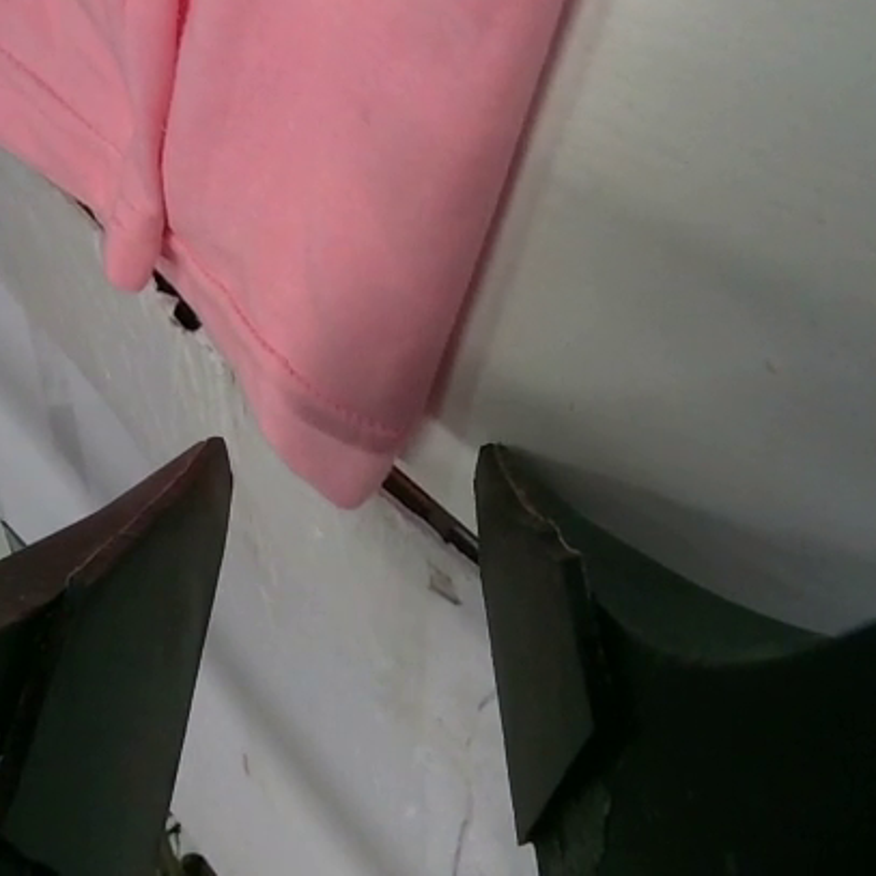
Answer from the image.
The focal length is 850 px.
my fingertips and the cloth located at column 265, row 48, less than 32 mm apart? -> No
